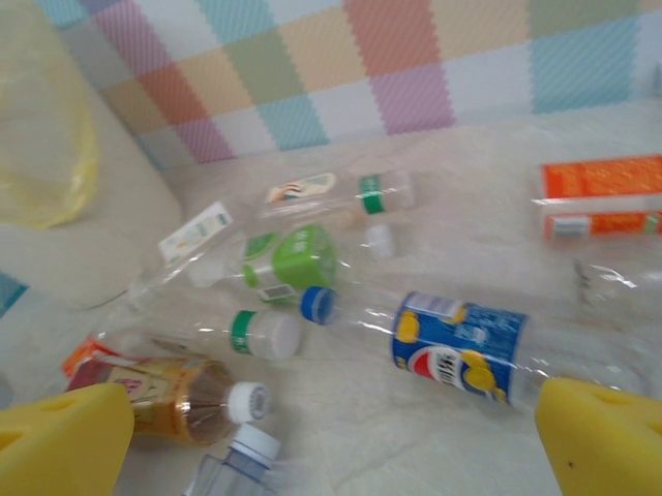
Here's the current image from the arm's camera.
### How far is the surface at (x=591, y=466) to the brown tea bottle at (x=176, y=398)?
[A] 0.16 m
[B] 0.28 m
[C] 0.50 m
[B] 0.28 m

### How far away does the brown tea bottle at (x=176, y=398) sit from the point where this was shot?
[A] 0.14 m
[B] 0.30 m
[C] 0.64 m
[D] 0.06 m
[B] 0.30 m

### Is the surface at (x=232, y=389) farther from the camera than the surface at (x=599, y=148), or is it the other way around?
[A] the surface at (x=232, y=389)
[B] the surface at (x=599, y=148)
[B] the surface at (x=599, y=148)

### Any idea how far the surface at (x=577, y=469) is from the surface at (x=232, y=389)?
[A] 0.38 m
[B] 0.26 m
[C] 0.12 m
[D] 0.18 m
[B] 0.26 m

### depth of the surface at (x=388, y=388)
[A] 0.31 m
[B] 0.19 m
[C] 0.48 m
[A] 0.31 m

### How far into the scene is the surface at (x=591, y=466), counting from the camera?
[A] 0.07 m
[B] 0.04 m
[A] 0.07 m

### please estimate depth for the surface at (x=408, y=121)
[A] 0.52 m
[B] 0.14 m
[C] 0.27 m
[A] 0.52 m

